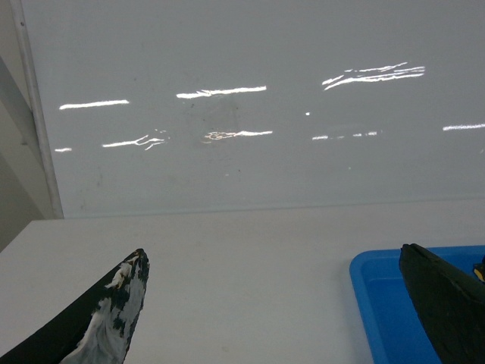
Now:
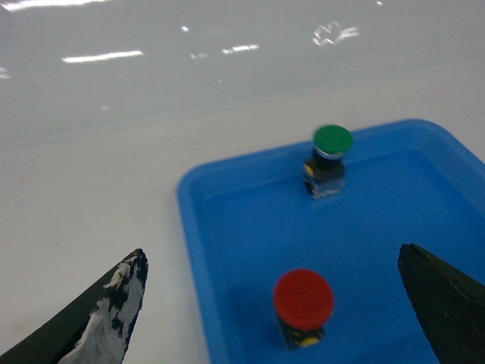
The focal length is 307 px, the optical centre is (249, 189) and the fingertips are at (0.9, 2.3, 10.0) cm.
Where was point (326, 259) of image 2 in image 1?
out of view
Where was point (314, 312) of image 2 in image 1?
out of view
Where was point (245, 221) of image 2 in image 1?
[408, 309]
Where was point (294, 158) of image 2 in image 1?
[460, 260]
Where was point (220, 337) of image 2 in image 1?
out of view
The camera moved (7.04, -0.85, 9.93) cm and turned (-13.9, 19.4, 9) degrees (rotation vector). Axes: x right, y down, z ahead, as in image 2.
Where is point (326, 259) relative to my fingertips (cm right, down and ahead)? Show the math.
Same point in image 1: out of view, so can't triangulate
Depth by eye ≈ 29.5 cm
Right of the camera = (x − centre x) × depth ÷ focal length = (326 − 249) × 29.5 ÷ 307 = 7.4 cm
Down from the camera = (y − centre y) × depth ÷ focal length = (259 − 189) × 29.5 ÷ 307 = 6.7 cm
From the fingertips = (right, down, depth) − fingertips = (7.4, 6.7, 29.5) − (0.9, 2.3, 10.0) = (6.5, 4.4, 19.5) cm
Between the fingers? no
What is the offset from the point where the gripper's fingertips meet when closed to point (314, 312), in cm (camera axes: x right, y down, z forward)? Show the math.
Same point in image 1: out of view, so can't triangulate
Depth by eye ≈ 19.0 cm
Right of the camera = (x − centre x) × depth ÷ focal length = (314 − 249) × 19.0 ÷ 307 = 4.0 cm
Down from the camera = (y − centre y) × depth ÷ focal length = (312 − 189) × 19.0 ÷ 307 = 7.6 cm
From the fingertips = (right, down, depth) − fingertips = (4.0, 7.6, 19.0) − (0.9, 2.3, 10.0) = (3.1, 5.3, 9.0) cm
Between the fingers? no
